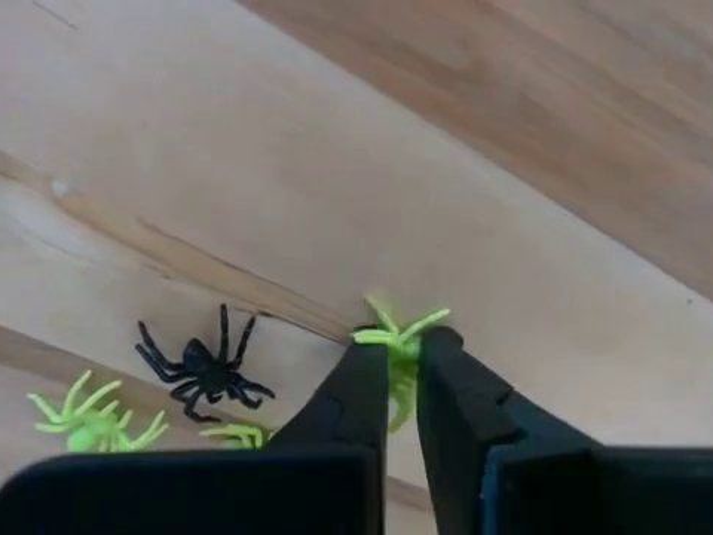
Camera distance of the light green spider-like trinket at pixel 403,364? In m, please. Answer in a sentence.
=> It's roughly 0.098 meters from the lens.
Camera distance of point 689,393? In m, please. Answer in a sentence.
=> It's roughly 0.105 meters from the lens.
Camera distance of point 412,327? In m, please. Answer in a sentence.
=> It's roughly 0.093 meters from the lens.
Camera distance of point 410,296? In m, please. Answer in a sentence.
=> It's roughly 0.088 meters from the lens.
